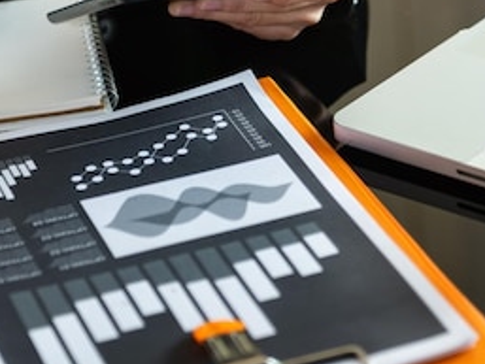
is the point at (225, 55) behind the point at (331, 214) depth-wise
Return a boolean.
true
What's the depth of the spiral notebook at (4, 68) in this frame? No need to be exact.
1.6 m.
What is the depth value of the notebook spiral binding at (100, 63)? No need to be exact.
I'd say 1.6 m.
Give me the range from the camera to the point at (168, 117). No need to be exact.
It's about 1.5 m away.
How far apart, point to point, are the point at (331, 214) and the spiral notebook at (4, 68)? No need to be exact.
Estimated: 0.3 m.
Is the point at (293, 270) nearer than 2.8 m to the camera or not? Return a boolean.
true
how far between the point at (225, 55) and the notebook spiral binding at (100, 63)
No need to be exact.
Straight line: 0.1 m.
